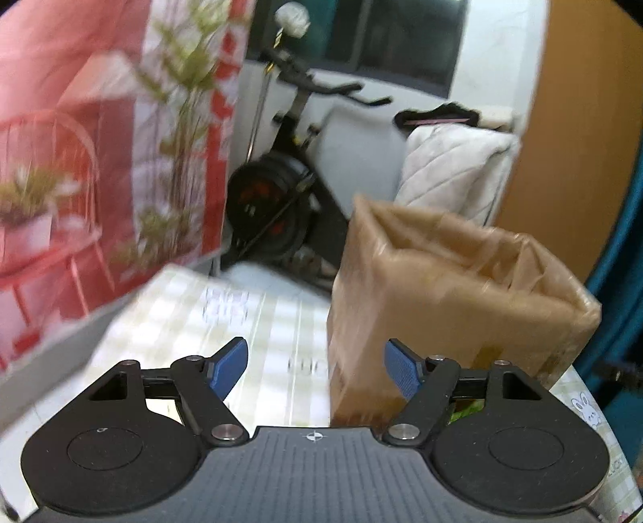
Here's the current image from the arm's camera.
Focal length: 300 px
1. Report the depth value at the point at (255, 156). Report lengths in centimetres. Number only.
147.6
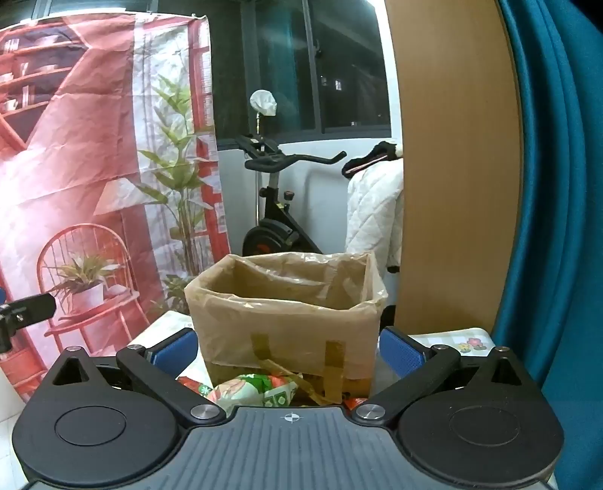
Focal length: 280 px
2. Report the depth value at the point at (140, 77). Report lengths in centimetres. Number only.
81.1
